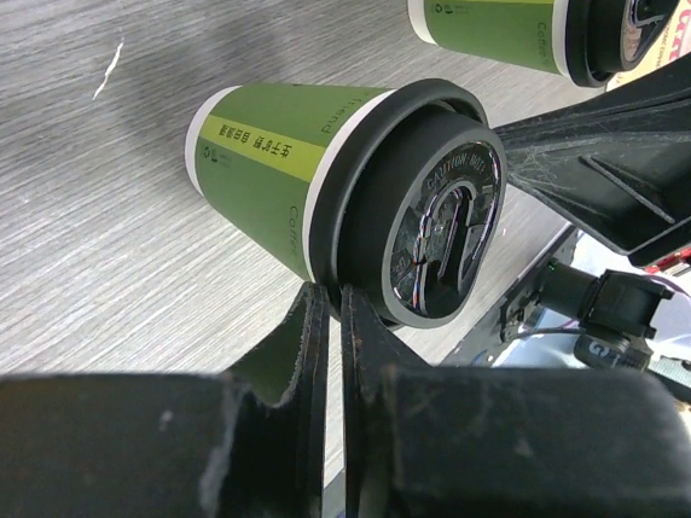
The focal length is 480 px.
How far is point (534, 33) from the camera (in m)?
0.231
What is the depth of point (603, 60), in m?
0.226
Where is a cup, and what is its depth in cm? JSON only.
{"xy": [573, 7], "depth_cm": 20.9}
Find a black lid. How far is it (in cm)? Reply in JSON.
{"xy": [422, 213], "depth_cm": 14.4}
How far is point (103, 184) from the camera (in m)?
0.192
